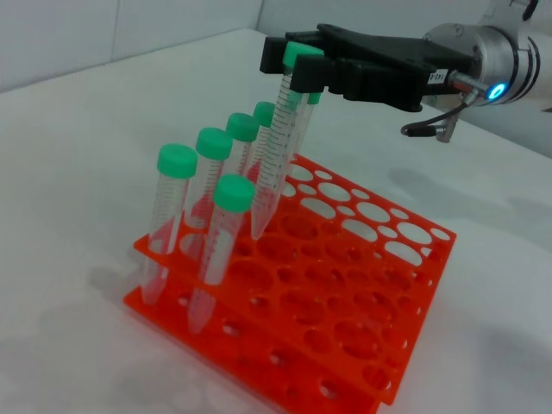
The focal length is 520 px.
The point at 550,158 is at a depth of 869 mm.
Relative to the camera, the point at 520,185 sits at a depth of 703 mm.
How much farther the point at 536,306 is than the point at 194,233 from the camera: 149 mm.
In the depth comparison of the tube @ 273,156 and the point at 177,68, the closer one is the tube @ 273,156.
